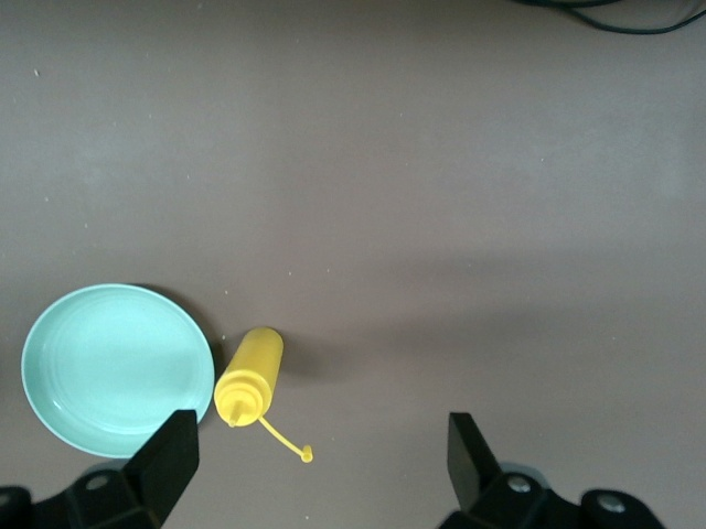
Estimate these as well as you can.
In this image, the plate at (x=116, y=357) sits on the gripper's left.
Relative to the jaws, the side-to-side position of the yellow squeeze bottle is 8 centimeters left.
In the gripper's forward direction, the gap from the tips to the plate measures 31 centimeters.
Ignoring sideways offset, the yellow squeeze bottle is ahead of the fingertips along the gripper's pointing direction by 18 centimeters.
